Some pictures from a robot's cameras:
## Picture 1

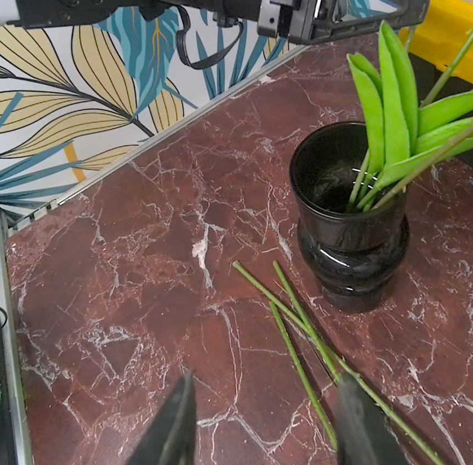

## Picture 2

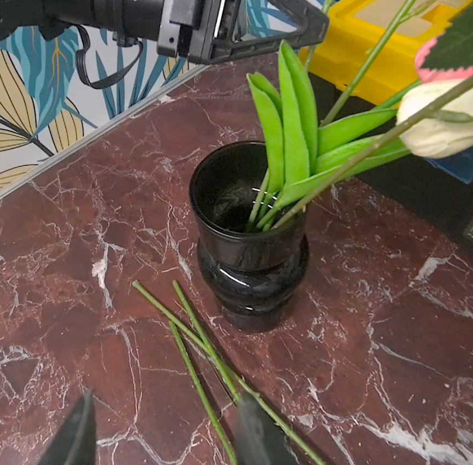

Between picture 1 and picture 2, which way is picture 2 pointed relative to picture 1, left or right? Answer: Right.
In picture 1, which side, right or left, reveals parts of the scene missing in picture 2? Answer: Left.
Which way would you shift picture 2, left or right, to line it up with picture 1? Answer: Right.
